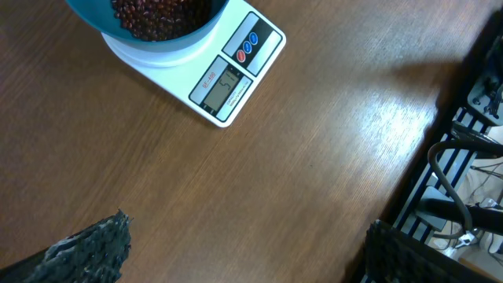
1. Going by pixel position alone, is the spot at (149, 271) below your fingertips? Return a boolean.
true
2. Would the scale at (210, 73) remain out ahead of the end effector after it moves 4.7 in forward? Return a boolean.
true
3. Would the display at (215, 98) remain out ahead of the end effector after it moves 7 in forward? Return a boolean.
true
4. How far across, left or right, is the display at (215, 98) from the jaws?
4.5 cm left
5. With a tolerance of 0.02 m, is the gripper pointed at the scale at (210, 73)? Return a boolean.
false
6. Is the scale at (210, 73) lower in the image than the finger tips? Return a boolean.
false
